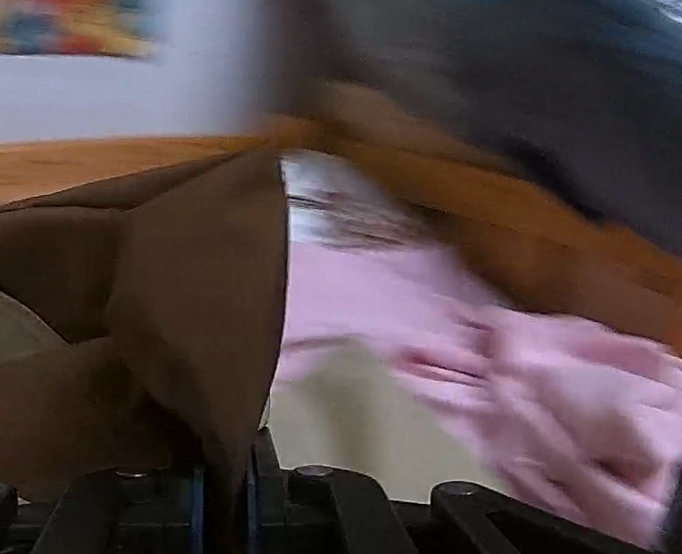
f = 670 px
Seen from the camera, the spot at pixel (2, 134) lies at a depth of 60.3 cm.
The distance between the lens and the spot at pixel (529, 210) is 63.6 cm.
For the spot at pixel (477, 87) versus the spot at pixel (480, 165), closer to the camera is the spot at pixel (477, 87).
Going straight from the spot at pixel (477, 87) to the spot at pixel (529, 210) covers 14.0 cm.
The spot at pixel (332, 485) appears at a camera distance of 10.2 cm.
